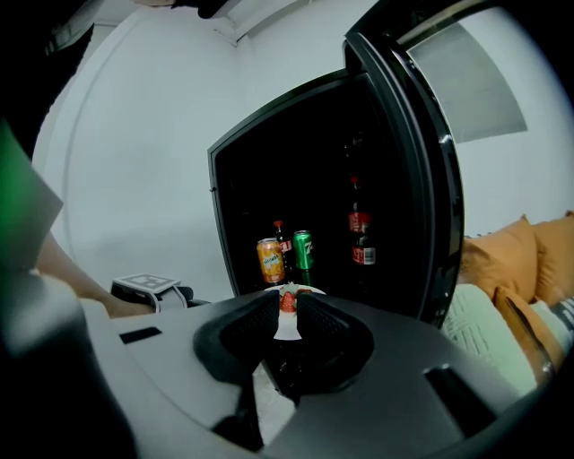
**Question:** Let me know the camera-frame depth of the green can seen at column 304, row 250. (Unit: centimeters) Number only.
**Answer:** 39.0

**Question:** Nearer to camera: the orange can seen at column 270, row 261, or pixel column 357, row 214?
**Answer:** pixel column 357, row 214

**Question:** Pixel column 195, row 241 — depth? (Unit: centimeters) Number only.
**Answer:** 53.2

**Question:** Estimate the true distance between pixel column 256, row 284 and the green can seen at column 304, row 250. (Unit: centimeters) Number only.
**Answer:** 16.5

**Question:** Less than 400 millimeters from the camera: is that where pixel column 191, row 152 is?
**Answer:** no

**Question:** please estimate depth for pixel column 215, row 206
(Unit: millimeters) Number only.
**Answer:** 293

